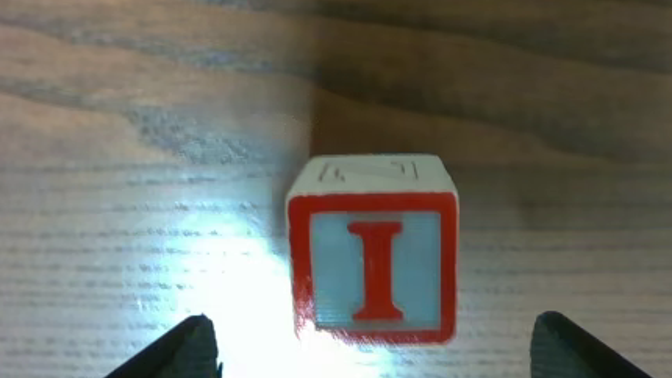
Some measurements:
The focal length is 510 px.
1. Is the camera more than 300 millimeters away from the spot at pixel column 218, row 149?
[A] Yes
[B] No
B
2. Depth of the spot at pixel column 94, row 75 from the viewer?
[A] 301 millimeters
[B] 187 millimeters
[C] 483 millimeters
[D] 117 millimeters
D
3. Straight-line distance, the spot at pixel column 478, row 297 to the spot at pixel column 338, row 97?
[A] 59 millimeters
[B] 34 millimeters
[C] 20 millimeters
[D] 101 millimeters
A
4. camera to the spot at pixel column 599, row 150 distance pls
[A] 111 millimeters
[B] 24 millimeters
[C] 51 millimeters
A
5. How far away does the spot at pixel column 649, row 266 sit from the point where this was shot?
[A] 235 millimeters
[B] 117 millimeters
B
